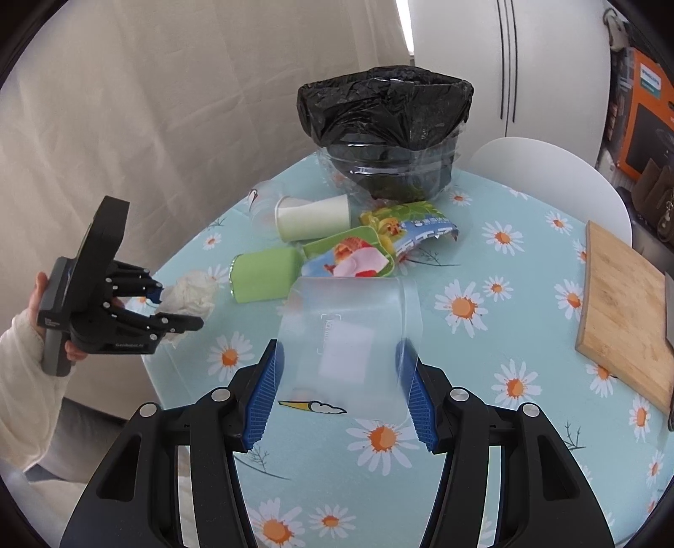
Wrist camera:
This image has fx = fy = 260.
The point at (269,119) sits sixty-three centimetres from the camera.
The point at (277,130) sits sixty-seven centimetres from the camera.
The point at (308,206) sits thirty-one centimetres from the camera.
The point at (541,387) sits eighteen centimetres from the camera.
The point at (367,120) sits twenty-three centimetres from the camera.
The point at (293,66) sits fifty-eight centimetres from the camera.
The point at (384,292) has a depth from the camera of twelve centimetres.
